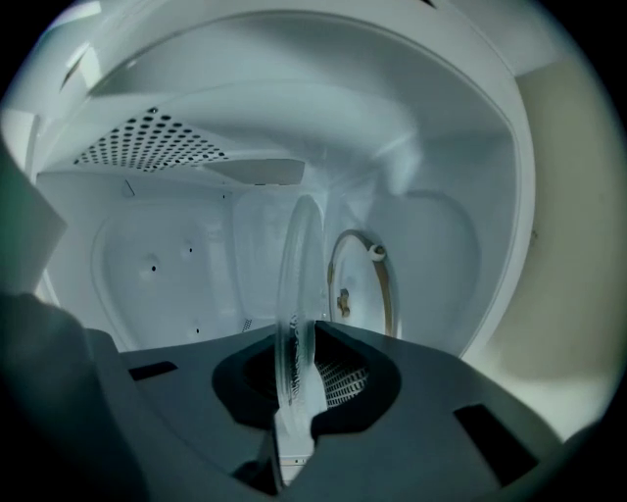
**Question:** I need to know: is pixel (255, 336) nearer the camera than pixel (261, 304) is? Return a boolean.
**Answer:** True

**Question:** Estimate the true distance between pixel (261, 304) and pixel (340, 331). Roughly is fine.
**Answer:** 10 inches.

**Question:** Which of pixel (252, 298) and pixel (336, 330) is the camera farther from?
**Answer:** Pixel (252, 298).

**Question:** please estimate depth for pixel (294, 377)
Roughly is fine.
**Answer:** 3 inches.

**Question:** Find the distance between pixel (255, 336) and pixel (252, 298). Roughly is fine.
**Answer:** 10 inches.

